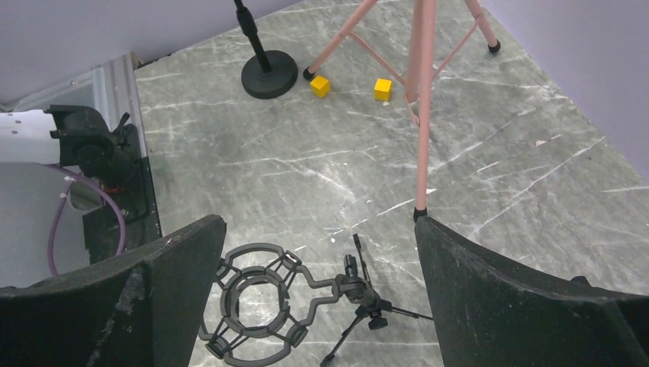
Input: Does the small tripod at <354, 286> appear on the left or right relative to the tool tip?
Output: right
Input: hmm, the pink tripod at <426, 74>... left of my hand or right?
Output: right
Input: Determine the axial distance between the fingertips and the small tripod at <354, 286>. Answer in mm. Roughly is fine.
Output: 29
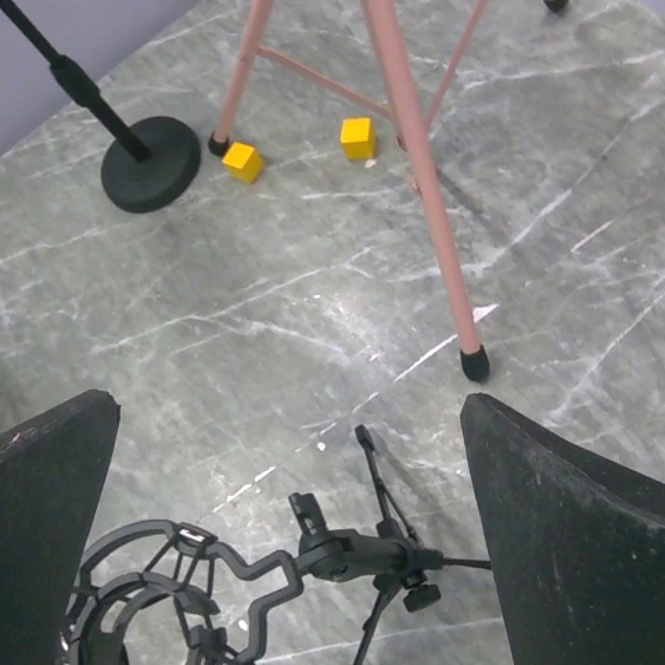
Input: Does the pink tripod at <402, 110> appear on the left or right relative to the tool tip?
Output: right
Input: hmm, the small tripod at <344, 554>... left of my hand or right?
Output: right
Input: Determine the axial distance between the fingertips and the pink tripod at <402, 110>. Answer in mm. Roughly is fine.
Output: 238
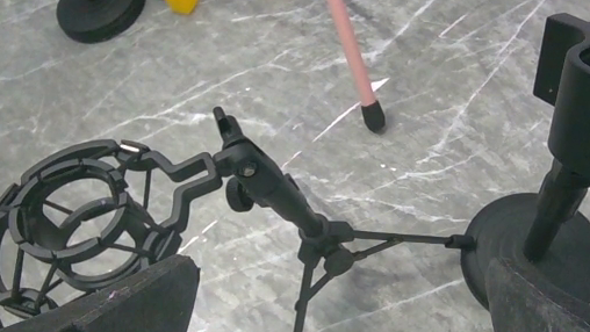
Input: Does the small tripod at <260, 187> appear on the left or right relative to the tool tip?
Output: left
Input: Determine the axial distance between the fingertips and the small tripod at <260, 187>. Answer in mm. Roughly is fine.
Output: 100
